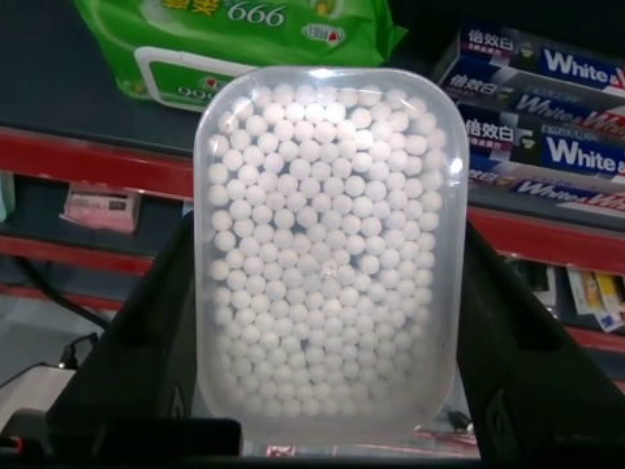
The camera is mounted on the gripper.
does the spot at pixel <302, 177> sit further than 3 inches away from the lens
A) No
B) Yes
B
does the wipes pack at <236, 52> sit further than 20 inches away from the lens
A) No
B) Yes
A
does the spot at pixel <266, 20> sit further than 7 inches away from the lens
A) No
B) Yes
B
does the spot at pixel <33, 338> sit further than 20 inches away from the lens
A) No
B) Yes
B
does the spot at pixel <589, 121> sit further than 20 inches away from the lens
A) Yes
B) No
B
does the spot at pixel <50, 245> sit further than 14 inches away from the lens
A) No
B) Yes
B
